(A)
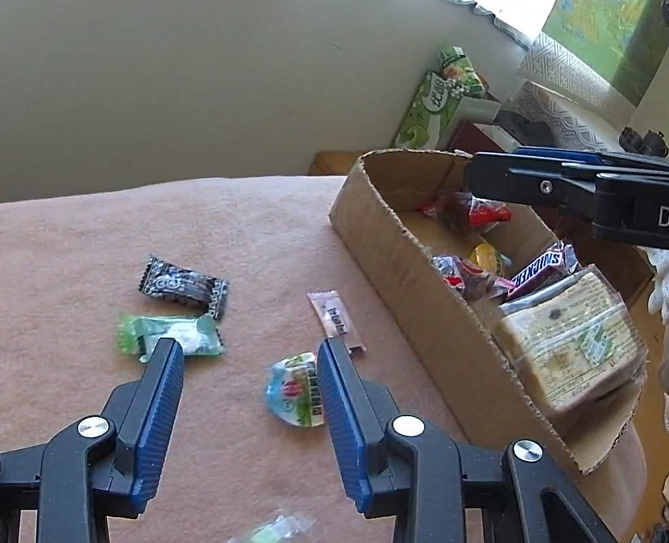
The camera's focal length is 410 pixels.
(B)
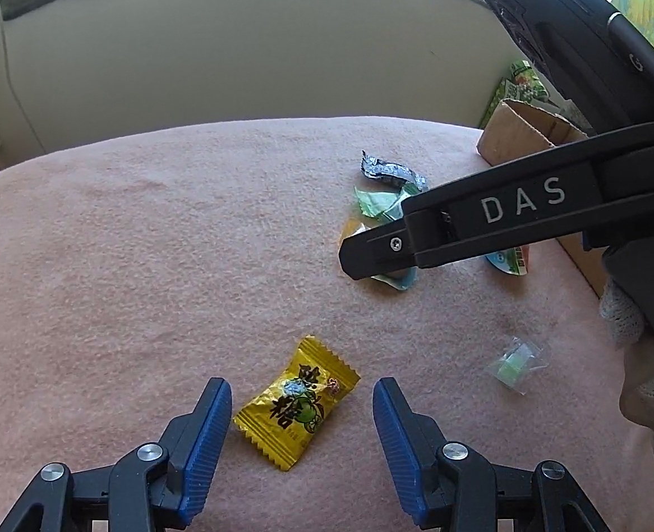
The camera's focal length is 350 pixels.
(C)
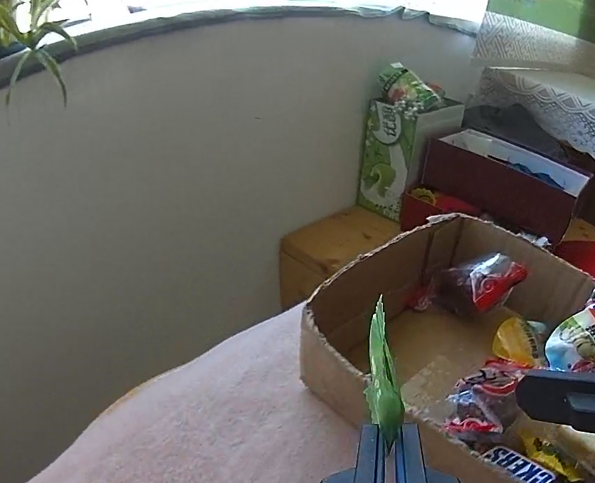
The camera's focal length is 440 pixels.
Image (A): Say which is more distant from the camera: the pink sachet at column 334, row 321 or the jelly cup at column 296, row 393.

The pink sachet, I'd say.

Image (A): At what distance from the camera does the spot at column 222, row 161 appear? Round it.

77 cm from the camera.

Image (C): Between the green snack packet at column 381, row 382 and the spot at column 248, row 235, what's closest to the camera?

Closer: the green snack packet at column 381, row 382

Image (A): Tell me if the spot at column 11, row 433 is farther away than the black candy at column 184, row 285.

No

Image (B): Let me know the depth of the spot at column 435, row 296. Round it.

It's roughly 18 cm from the lens.

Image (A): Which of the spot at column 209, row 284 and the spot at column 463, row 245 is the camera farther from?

the spot at column 463, row 245

